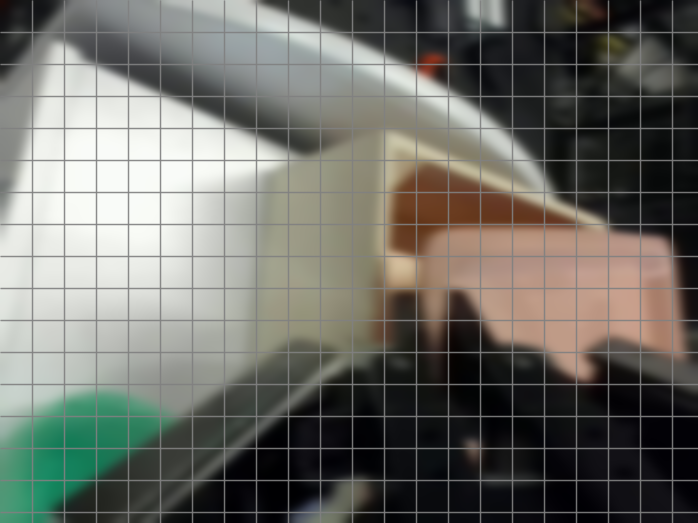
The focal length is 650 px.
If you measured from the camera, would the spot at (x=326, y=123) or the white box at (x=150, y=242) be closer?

The white box at (x=150, y=242).

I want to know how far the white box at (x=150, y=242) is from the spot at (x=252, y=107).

71 millimeters.

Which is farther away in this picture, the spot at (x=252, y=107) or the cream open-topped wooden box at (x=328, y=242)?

The spot at (x=252, y=107).

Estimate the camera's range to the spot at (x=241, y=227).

233 millimeters.

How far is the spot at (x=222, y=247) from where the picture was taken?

227 millimeters.

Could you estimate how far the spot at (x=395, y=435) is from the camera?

98 millimeters.

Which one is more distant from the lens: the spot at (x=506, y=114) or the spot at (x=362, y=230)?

The spot at (x=506, y=114).

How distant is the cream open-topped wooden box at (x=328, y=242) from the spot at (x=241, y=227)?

43 millimeters.

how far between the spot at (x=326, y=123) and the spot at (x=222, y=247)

63 millimeters.

